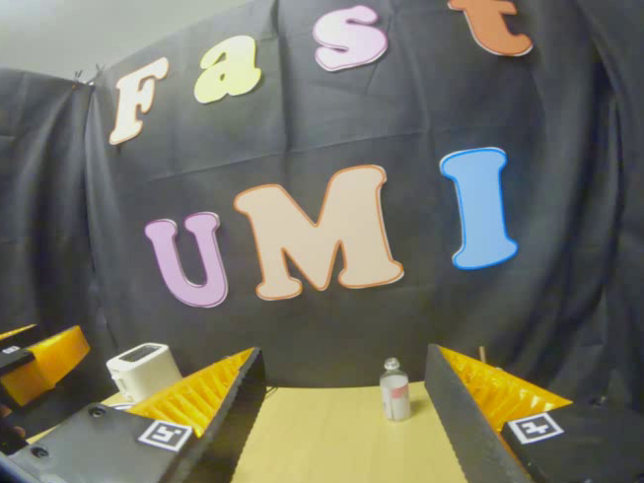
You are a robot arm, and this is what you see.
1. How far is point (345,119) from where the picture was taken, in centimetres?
70.6 centimetres
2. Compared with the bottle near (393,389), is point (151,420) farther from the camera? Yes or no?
No
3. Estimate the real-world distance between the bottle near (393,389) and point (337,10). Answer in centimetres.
111.1 centimetres
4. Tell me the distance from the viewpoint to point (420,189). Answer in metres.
0.705 metres
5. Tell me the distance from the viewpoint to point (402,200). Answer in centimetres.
71.3 centimetres
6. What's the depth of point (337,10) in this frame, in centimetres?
66.4 centimetres
